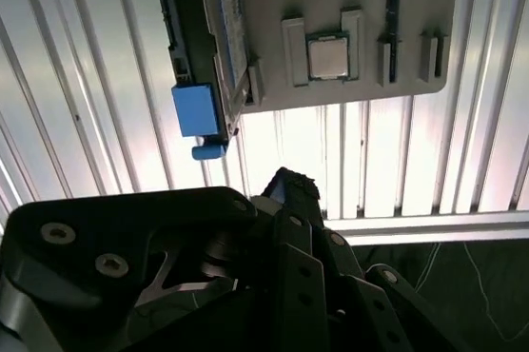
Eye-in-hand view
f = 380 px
Set the gripper width for the small square silver CPU chip: how wide is it, in centimeters? -> About 3.2 centimetres.
